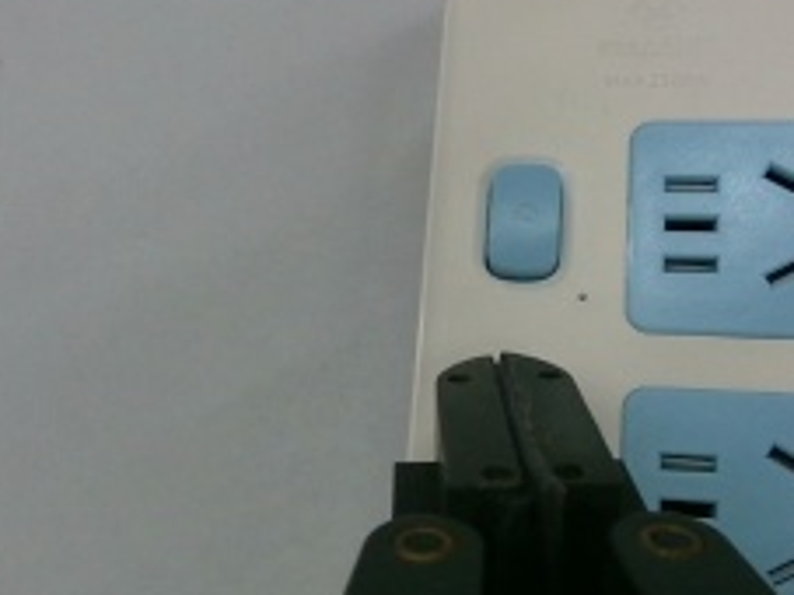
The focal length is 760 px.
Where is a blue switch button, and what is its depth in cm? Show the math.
Position in the image: (526, 222)
Endpoints: (521, 277), (528, 166)
Apparent span = sqrt((528 - 521)^2 + (277 - 166)^2) = 111 px
Physical span ≈ 1.8 cm
Depth = focal length * physical span / apparent span = 760 * 1.8 / 111 = 12.3 cm
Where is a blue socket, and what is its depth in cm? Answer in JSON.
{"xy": [750, 512], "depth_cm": 10.4}
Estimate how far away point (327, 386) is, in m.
0.149
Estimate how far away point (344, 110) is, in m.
0.161
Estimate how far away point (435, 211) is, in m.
0.121
